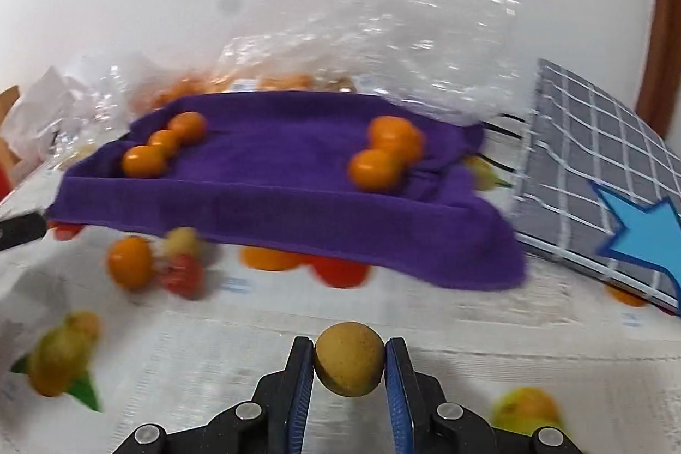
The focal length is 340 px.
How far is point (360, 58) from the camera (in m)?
0.36
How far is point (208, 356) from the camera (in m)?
0.15
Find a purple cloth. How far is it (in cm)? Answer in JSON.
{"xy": [310, 138], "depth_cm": 31.2}
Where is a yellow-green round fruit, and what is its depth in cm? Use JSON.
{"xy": [349, 352], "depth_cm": 10.9}
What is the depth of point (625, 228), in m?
0.20
